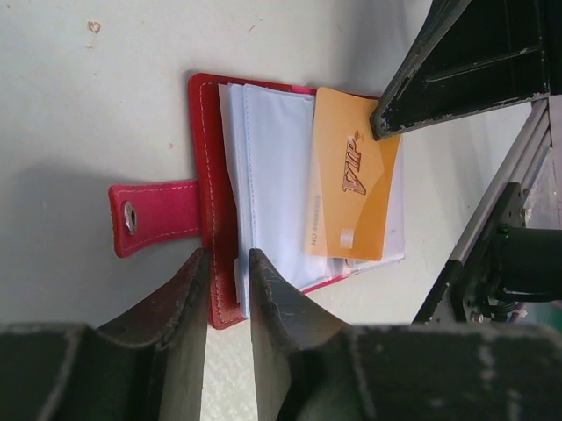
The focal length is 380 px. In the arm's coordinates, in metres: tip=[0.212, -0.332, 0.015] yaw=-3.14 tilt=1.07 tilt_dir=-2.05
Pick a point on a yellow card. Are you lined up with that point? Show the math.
Yellow card: pixel (352, 166)
Going straight down, the gripper lands at: (218, 255)
Error right in the picture ≈ 0.079 m
Error up in the picture ≈ 0.042 m
Picture right, in the arm's axes = (cos(yaw), sin(yaw)) = (cos(-3.14), sin(-3.14)) = (-1.000, -0.002)
Picture up, in the arm's axes = (-sin(yaw), cos(yaw)) = (0.002, -1.000)
Move = error right · picture right + error up · picture up = 0.079 · (-1.000, -0.002) + 0.042 · (0.002, -1.000) = (-0.079, -0.042) m
Target = tip + move = (0.212, -0.332) + (-0.079, -0.042) = (0.133, -0.374) m
Length of the move = √((-0.079)² + (-0.042)²) = 0.089 m
Lined up (within 0.02 m)? 0.089 ≥ 0.02, so no
